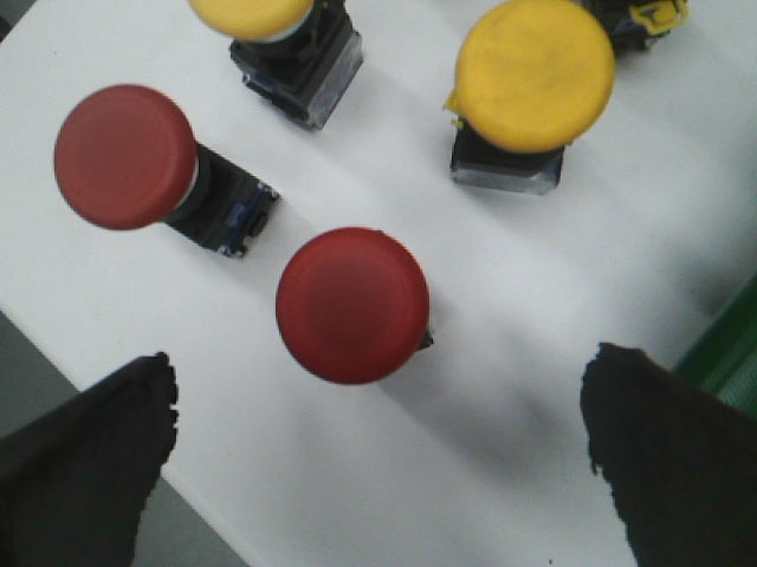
### To get the yellow button near (x=535, y=73) over to the red button near (x=351, y=304), would it have to go right or left in the image?
A. right
B. left
B. left

### Picture-wise, is the yellow button near (x=535, y=73) up or down from the red button near (x=351, y=304)?
A. down
B. up
B. up

### Is the red button near (x=351, y=304) too wide relative to a 0.09m gripper opening?
A. Yes
B. No
B. No

